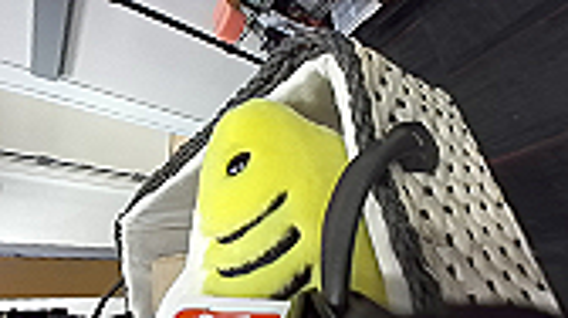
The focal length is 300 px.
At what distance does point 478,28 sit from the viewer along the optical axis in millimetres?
899

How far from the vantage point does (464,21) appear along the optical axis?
939mm

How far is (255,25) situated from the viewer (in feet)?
3.464

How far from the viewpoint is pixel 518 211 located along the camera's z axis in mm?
736

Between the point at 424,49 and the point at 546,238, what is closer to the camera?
the point at 546,238

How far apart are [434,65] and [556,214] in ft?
1.844

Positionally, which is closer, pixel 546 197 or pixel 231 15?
pixel 546 197

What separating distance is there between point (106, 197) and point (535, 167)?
3411 mm

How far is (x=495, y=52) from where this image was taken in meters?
0.850

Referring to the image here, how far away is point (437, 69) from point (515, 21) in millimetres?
226

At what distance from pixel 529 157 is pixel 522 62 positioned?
0.264 meters

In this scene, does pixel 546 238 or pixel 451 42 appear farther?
pixel 451 42

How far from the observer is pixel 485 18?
2.917ft

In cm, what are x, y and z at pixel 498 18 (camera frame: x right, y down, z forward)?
(65.3, -41.9, 85.8)

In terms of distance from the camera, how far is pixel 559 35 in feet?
2.422

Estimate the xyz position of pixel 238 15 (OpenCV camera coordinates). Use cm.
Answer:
(-12.9, -50.5, 101.5)

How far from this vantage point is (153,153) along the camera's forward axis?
344.6 cm
